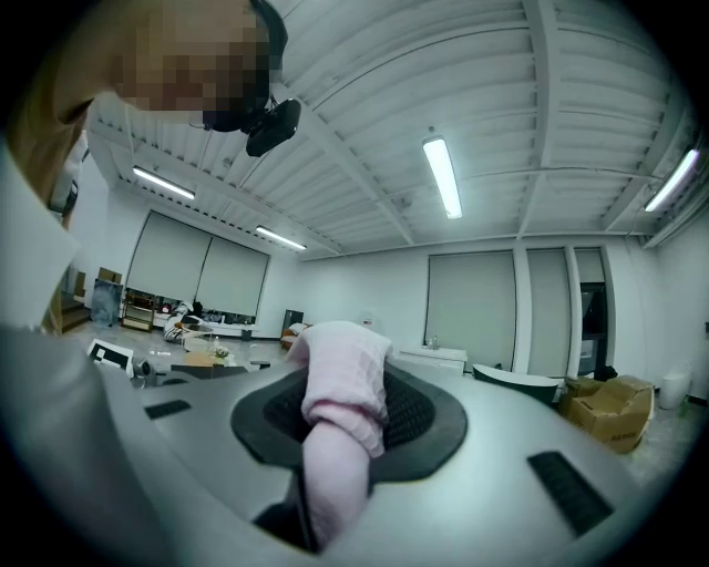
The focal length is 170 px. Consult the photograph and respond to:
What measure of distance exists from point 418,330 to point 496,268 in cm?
177.6

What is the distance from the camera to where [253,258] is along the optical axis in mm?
4295

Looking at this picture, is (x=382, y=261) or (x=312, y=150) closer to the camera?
(x=312, y=150)

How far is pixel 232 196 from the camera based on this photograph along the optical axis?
2.19 meters

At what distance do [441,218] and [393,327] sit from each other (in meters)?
2.13

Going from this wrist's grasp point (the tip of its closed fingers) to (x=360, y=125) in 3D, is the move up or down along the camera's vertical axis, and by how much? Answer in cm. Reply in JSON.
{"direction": "up", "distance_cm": 144.5}

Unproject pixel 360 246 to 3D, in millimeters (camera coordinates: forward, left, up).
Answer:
(3845, -151, 706)

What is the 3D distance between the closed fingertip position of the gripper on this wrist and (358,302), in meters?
3.67

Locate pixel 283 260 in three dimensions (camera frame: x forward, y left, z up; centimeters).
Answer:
(488.0, 217.7, 48.6)

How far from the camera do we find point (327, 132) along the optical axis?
4.125 ft

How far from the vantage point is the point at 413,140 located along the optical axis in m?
1.28

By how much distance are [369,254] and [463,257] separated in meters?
2.03

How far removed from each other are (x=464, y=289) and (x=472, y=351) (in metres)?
1.06

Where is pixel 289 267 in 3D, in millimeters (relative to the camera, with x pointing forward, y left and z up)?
(5028, 2015, 288)

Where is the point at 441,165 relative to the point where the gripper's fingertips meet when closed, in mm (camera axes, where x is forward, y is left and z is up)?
(1076, -756, 1007)

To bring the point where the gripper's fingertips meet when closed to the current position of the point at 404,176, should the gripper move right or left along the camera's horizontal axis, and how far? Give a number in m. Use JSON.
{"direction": "right", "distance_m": 0.611}

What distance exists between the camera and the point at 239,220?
3.37 m

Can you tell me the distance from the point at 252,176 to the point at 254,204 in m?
0.60

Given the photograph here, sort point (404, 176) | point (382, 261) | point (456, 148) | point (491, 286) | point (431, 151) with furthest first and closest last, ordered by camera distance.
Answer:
point (382, 261), point (491, 286), point (404, 176), point (456, 148), point (431, 151)

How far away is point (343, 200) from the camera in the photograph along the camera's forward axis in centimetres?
240.3

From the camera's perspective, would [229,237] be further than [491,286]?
Yes

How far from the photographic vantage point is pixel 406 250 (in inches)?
133.39

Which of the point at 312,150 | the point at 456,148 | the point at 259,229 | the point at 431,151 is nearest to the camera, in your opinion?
the point at 431,151

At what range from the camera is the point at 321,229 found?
340.0cm

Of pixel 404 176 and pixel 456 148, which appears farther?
pixel 404 176

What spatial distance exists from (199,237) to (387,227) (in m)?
4.45

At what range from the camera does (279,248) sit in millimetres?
4793
